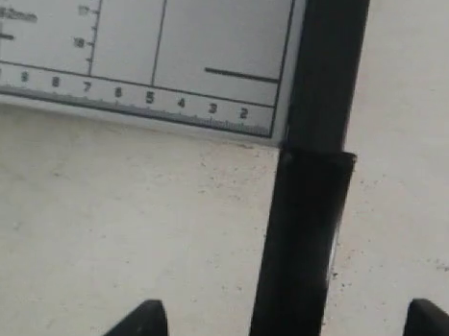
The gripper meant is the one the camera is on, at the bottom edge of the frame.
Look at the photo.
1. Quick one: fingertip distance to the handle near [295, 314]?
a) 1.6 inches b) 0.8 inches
b)
